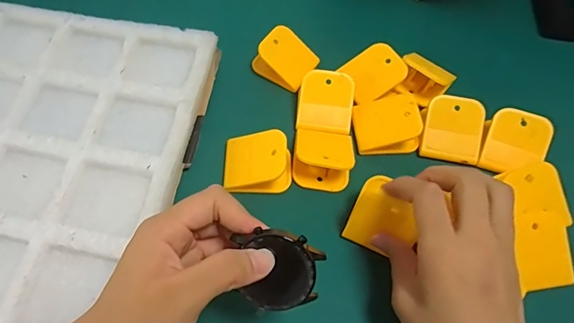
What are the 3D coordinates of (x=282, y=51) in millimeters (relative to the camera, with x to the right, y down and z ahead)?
(-5, -106, 400)

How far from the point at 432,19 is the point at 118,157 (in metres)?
0.38

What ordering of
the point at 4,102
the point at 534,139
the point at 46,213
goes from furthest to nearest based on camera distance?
the point at 534,139
the point at 4,102
the point at 46,213

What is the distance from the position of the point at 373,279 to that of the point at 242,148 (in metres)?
0.14

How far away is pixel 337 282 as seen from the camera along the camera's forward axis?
12.38 inches

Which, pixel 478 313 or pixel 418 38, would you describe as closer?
pixel 478 313

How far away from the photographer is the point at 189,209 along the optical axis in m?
0.22

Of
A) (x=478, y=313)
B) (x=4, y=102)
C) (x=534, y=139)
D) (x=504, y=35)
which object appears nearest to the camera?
(x=478, y=313)

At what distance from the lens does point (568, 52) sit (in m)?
0.47

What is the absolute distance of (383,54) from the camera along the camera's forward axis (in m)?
0.40

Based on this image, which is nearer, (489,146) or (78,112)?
(78,112)

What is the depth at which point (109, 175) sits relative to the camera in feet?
1.03

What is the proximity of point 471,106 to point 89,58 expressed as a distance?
0.34 meters

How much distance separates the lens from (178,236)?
0.725 feet

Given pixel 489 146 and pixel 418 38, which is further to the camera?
pixel 418 38

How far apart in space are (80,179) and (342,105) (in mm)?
228

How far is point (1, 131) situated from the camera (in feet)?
1.01

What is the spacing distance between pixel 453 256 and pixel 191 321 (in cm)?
14.9

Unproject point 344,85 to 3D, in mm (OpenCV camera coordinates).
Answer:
(50, -68, 377)

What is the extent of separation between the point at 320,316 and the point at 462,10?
1.219 feet

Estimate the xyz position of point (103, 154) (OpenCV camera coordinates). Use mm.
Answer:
(-143, -5, 310)

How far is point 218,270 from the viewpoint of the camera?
20.3cm

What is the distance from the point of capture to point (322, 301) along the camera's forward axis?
30.7cm
